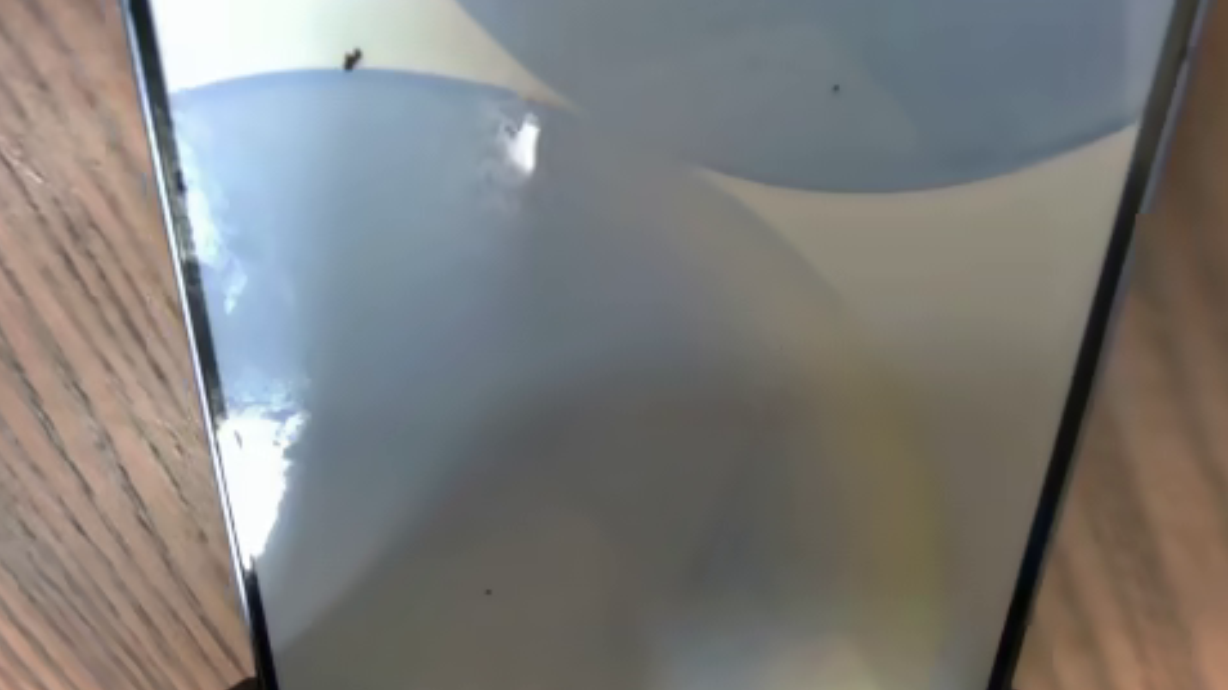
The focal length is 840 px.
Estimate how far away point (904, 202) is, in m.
0.065
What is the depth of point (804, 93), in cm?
6.2
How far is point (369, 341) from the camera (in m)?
0.070
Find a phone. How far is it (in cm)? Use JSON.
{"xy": [650, 238], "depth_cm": 6.7}
